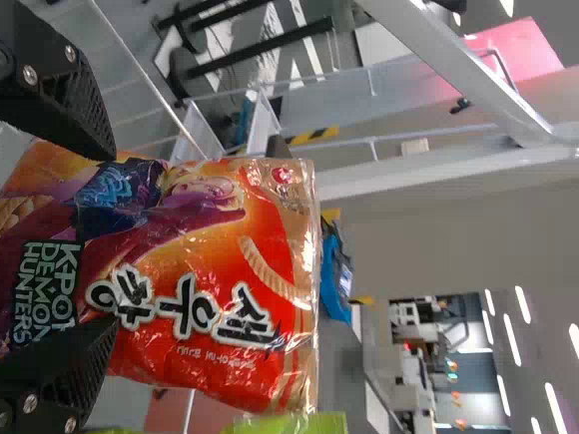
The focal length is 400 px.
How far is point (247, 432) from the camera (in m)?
0.163
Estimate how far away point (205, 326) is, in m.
0.188
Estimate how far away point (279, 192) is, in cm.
22.4
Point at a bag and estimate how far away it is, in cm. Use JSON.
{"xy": [198, 253], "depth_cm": 19.2}
